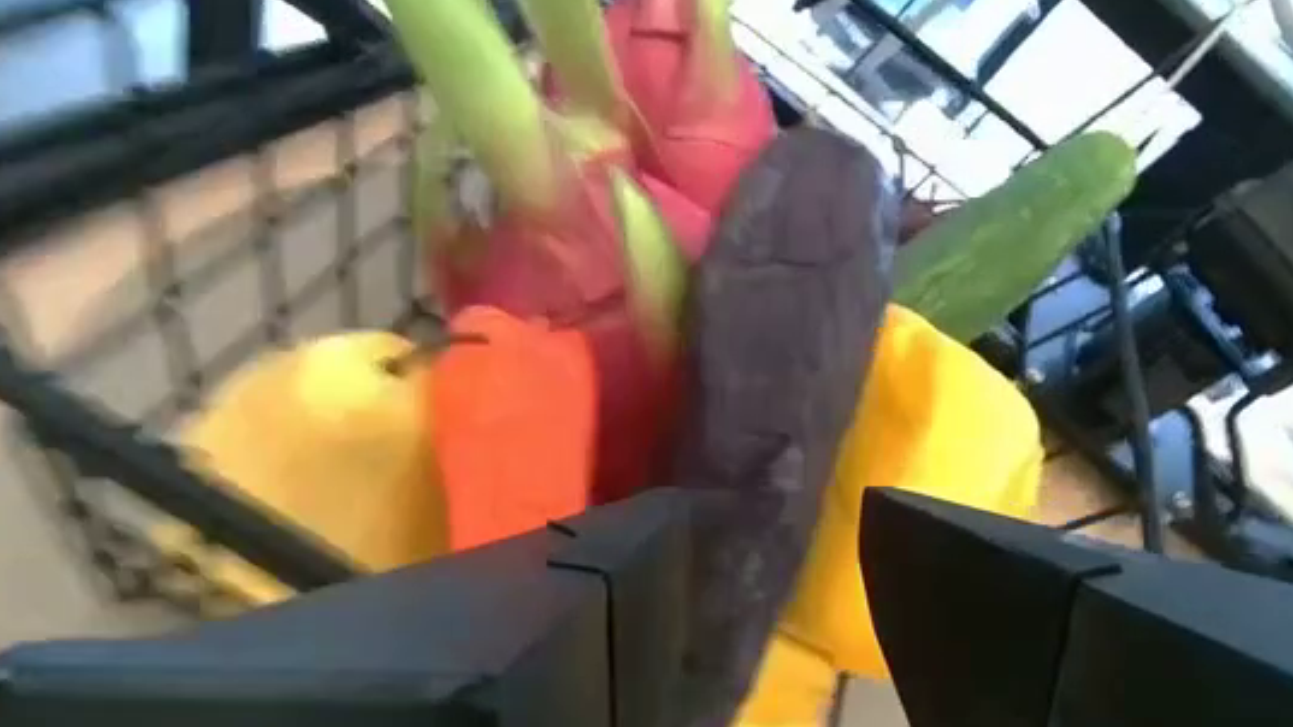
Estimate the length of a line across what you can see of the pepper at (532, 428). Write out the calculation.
Real size ≈ 3.3 cm
Edge pixels: (432, 428), (593, 428)
Apparent size = 593 − 432 = 161 px
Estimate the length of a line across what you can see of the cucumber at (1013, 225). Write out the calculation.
Real size ≈ 3.4 cm
Edge pixels: (987, 194), (1051, 269)
Apparent size = √((1051 − 987)² + (269 − 194)²) = 99 px
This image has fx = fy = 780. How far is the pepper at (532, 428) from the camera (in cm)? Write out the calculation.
Distance from the camera = focal length × real size / apparent size = 780 × 3.3 / 161 = 16.0 cm
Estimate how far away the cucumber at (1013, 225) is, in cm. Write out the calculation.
Distance from the camera = focal length × real size / apparent size = 780 × 3.4 / 99 = 26.8 cm
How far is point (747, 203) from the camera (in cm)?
16.5
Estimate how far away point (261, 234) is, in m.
0.258
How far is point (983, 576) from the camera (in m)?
0.074
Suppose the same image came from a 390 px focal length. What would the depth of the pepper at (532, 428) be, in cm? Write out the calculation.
Distance from the camera = focal length × real size / apparent size = 390 × 3.3 / 161 = 8.0 cm
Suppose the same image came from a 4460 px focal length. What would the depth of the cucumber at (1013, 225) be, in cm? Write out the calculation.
Distance from the camera = focal length × real size / apparent size = 4460 × 3.4 / 99 = 153.2 cm
